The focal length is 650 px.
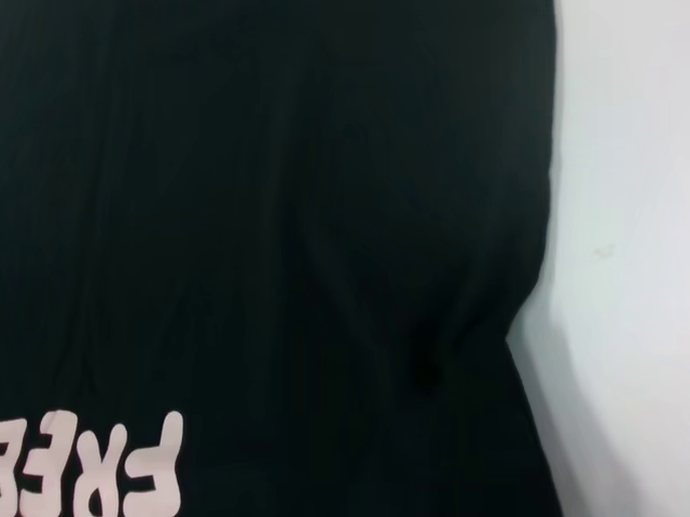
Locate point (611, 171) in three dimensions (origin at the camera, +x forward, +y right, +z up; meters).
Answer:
(0.229, 0.090, 0.031)

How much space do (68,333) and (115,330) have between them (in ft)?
0.129

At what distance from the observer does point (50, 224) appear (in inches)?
16.07

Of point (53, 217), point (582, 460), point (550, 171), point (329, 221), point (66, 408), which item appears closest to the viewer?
point (582, 460)

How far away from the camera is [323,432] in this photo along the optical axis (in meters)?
0.253

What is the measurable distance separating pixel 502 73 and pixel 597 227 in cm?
7.9

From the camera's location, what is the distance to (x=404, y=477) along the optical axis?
22.8 cm

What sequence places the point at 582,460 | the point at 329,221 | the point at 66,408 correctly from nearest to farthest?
the point at 582,460 → the point at 329,221 → the point at 66,408

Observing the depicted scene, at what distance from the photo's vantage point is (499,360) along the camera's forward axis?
225 millimetres

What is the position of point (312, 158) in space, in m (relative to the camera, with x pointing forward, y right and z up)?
(0.306, -0.018, 0.048)

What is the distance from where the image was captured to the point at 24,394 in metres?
0.365

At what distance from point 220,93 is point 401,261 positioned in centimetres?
16.6

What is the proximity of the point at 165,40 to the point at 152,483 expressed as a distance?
26.4cm

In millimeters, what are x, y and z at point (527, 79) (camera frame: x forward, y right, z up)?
(259, 69, 71)

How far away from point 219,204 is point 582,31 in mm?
183

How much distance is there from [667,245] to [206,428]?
0.197 m

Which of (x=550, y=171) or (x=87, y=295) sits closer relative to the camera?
(x=550, y=171)

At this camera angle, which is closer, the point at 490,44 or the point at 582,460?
the point at 582,460

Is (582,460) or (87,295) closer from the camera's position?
(582,460)

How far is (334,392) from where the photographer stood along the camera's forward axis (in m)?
0.256

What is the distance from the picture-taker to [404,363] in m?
0.241

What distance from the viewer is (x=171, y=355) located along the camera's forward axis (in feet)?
1.025

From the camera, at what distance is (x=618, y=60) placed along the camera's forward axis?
24.1cm
